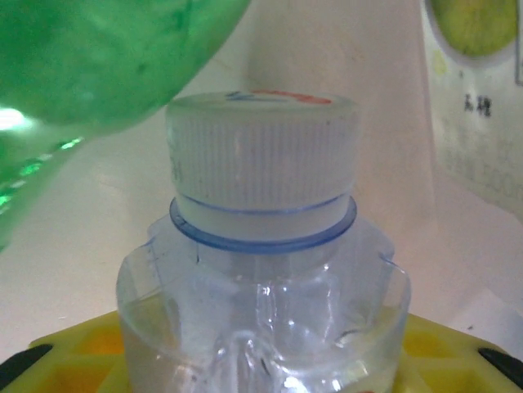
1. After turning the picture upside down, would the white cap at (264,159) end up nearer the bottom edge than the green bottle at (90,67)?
no
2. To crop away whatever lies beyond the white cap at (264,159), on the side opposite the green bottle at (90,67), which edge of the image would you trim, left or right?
right
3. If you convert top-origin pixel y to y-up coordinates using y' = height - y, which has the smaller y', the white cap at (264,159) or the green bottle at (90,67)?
the white cap
